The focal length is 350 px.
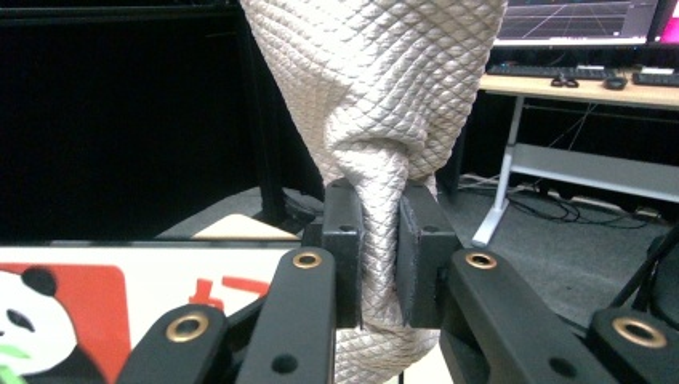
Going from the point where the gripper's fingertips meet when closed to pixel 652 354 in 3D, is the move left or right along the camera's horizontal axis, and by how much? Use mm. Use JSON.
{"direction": "right", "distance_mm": 37}

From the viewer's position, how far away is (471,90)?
0.087 meters

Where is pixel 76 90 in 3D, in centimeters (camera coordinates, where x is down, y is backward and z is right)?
(-30.9, -103.7, -78.9)

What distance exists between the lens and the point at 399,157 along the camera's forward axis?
0.298 feet

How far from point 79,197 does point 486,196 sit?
6.243 feet

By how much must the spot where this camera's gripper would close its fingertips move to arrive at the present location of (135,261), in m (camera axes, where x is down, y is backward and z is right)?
(0.029, -0.076, -0.120)

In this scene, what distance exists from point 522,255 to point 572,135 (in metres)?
0.661

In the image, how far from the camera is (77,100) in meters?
1.047

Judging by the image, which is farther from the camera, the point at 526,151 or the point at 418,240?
the point at 526,151

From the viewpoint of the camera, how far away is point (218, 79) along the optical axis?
1392 mm

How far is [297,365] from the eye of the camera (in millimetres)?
48

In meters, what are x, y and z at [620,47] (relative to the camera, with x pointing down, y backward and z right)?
(-0.608, -1.438, 1.177)

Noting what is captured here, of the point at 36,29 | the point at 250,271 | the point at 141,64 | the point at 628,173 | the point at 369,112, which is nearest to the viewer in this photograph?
the point at 369,112

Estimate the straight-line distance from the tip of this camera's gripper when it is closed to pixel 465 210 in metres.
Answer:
1.875

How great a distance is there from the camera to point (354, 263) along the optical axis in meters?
0.078

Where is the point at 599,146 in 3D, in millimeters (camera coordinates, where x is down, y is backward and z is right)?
(-220, -1629, 1235)

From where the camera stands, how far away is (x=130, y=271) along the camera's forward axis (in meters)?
0.190

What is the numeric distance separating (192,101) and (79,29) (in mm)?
411

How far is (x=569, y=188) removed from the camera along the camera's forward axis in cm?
187.1

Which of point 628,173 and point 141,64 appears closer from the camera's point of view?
point 141,64

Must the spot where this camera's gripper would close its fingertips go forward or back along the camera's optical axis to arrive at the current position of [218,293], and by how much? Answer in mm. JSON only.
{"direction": "forward", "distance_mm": 73}

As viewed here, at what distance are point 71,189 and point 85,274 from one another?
1167 mm

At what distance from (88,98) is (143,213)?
1.502 ft

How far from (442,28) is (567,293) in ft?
5.110

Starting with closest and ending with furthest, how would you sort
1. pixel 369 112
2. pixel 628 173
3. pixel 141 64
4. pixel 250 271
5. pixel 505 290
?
pixel 505 290, pixel 369 112, pixel 250 271, pixel 141 64, pixel 628 173

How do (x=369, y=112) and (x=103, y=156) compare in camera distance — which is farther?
(x=103, y=156)

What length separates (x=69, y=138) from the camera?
106.4 cm
